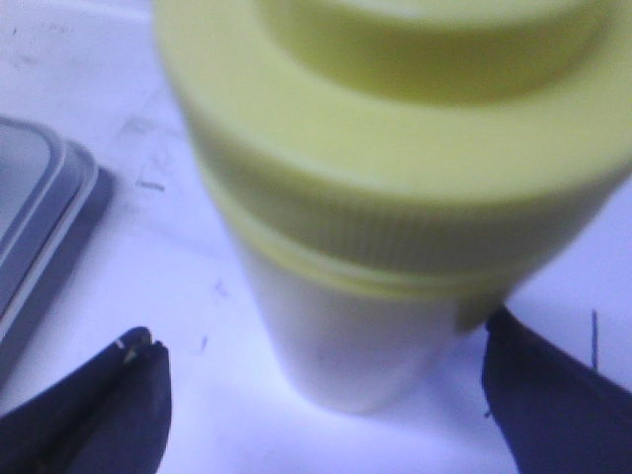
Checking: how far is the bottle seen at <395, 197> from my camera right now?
approximately 66 mm

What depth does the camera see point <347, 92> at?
approximately 70 mm

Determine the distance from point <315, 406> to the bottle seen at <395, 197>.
approximately 146 mm

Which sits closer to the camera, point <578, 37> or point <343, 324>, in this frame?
point <578, 37>

